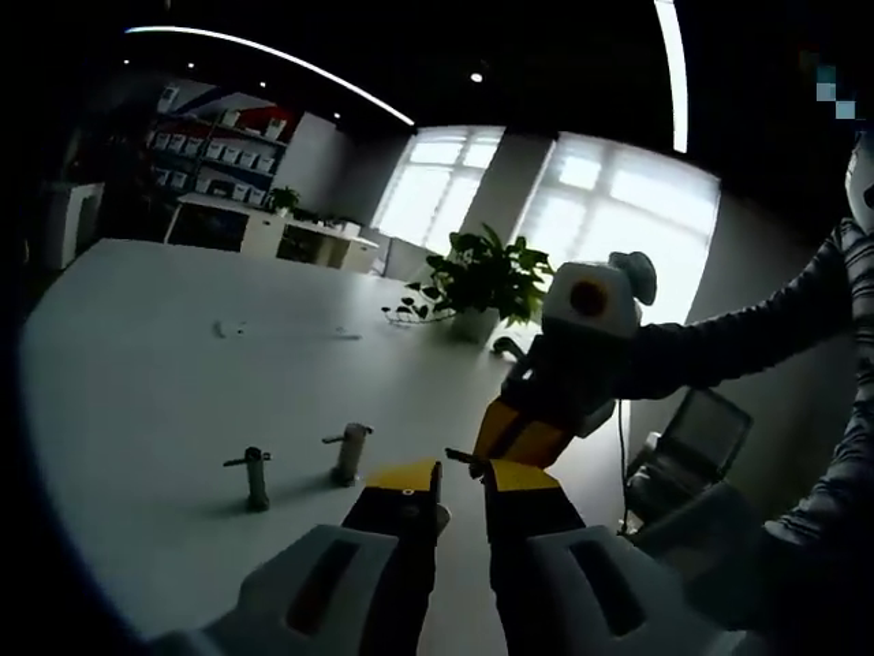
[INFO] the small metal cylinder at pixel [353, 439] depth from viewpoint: 8.8 inches
